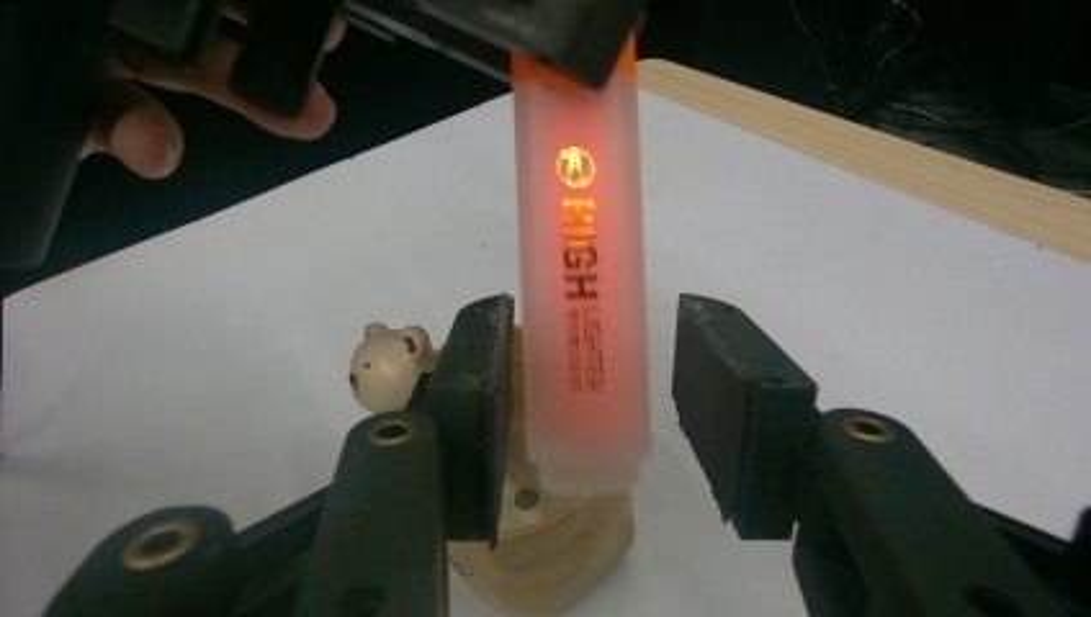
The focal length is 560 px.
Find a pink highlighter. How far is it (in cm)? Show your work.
Position in the image: (577, 145)
Endpoints: (520, 268), (641, 264)
Apparent size = sqrt((641 - 520)^2 + (268 - 264)^2) = 121 px
Actual size ≈ 2.3 cm
Depth = focal length * actual size / apparent size = 560 * 2.3 / 121 = 10.6 cm
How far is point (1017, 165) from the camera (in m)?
1.336
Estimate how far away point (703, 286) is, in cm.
30.7
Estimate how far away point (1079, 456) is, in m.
0.214
